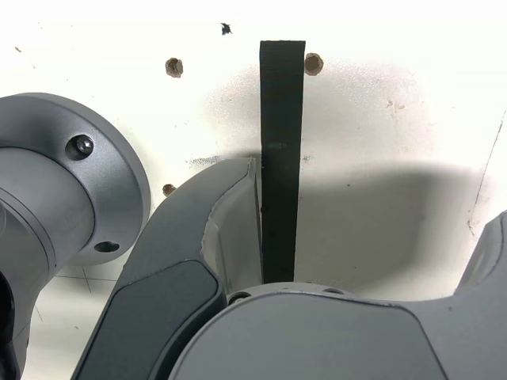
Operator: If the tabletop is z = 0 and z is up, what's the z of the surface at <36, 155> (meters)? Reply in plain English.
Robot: It's 0.025 m up.
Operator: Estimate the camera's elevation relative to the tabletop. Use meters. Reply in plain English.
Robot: It's 0.150 m up.
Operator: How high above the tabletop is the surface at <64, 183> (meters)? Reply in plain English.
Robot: Its height is 0.029 m.
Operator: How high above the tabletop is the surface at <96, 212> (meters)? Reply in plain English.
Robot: Its height is 0.022 m.
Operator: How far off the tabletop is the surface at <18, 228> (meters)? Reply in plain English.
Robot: Its height is 0.061 m.
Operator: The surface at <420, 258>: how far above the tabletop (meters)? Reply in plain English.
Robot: It's 0.000 m up.
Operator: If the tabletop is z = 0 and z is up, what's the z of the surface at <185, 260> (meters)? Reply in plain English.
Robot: It's 0.092 m up.
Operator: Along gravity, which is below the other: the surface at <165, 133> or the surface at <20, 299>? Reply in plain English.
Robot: The surface at <165, 133> is lower.
